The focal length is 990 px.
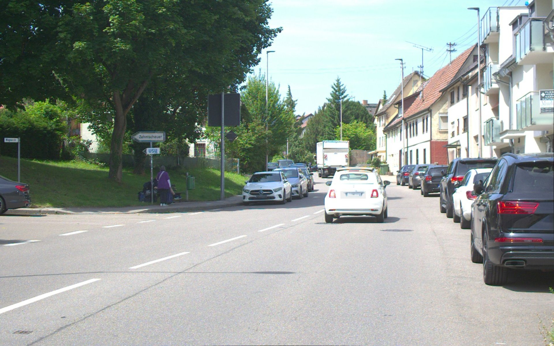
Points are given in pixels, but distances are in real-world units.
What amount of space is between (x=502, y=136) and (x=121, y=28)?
840 inches

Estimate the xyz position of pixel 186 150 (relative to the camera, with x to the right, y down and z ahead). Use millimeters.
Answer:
(-5408, -1165, 60104)

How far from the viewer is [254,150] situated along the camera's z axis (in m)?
72.2

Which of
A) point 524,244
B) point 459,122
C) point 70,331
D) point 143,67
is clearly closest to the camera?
point 70,331

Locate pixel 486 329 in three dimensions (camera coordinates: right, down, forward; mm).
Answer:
(1999, 1505, 9330)

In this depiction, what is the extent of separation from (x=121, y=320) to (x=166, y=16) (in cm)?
2804

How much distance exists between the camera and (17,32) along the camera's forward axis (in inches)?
1615

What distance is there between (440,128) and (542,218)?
63.8 metres

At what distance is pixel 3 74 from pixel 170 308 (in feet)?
98.1

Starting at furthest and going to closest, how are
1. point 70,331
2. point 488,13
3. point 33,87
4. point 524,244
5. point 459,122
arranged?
point 459,122 → point 488,13 → point 33,87 → point 524,244 → point 70,331

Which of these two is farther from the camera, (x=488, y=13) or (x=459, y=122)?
(x=459, y=122)

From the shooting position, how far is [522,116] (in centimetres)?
4637

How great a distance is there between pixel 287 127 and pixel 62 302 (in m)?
64.0

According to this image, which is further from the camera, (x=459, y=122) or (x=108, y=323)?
(x=459, y=122)

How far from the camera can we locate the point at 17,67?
38.2 m

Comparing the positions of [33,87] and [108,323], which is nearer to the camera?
[108,323]

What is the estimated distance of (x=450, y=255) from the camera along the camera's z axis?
666 inches

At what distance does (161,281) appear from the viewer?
13122 millimetres

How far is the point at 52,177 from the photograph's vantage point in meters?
40.2

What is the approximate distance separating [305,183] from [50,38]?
14905mm

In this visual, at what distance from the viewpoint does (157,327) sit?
31.0 ft

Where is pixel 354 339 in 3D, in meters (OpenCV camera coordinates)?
(0.71, 1.52, 8.87)

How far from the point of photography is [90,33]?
120 ft
